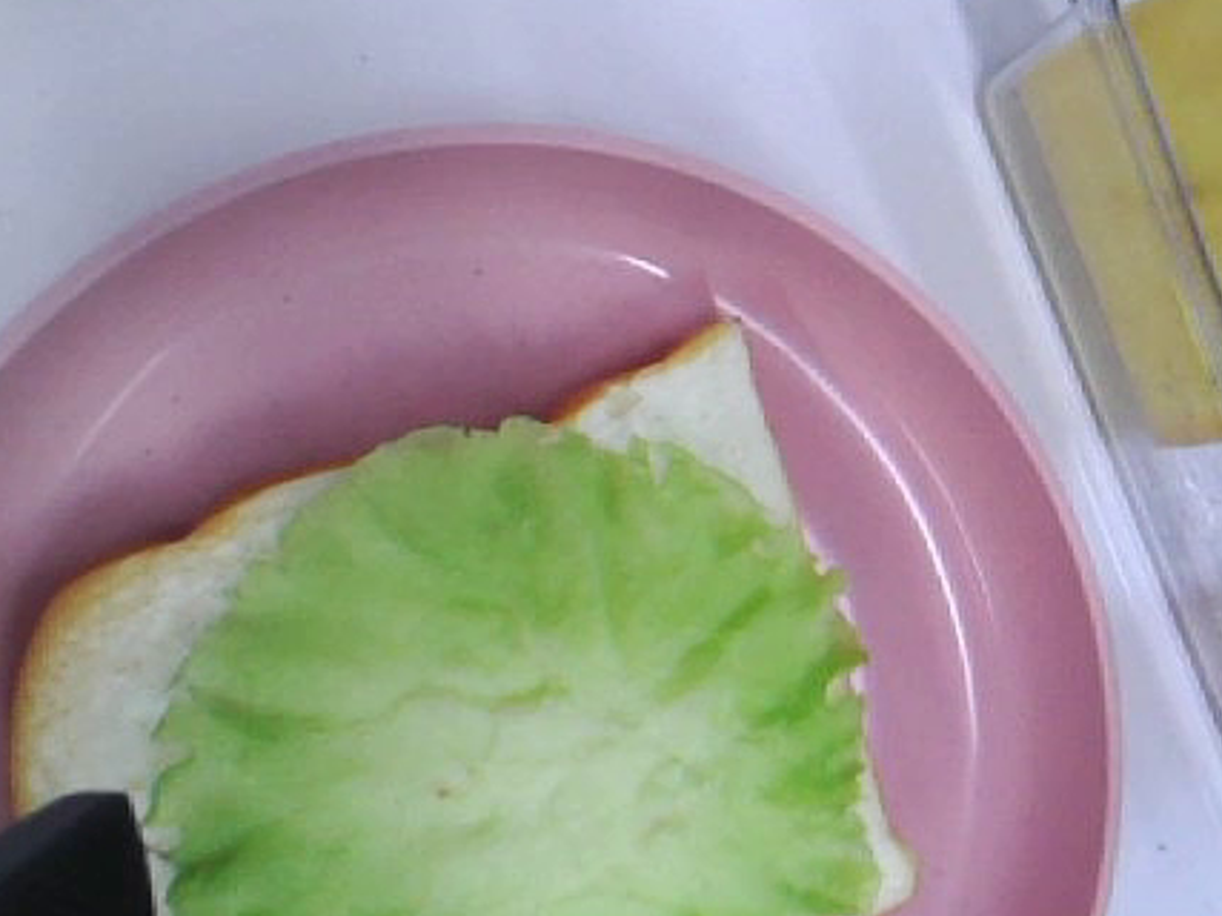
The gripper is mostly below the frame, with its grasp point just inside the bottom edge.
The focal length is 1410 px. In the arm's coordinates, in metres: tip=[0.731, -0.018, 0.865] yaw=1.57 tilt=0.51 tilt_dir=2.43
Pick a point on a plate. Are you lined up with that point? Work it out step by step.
Plate: pixel (347, 296)
Going straight down, the gripper lands at: (464, 722)
Offset right in the picture: about -0.017 m
Offset up in the picture: about 0.068 m
Picture right, in the arm's axes = (cos(yaw), sin(yaw)) = (cos(1.57), sin(1.57)) = (0.001, 1.000)
Picture up, in the arm's axes = (-sin(yaw), cos(yaw)) = (-1.000, 0.001)
Move = offset right * picture right + offset up * picture up = -0.017 * (0.001, 1.000) + 0.068 * (-1.000, 0.001) = (-0.068, -0.017) m
Goal = tip + move = (0.731, -0.018) + (-0.068, -0.017) = (0.663, -0.035) m
Length of the move = sqrt((-0.068)^2 + (-0.017)^2) = 0.070 m
Lined up (within 0.02 m)? 0.070 >= 0.02, so no
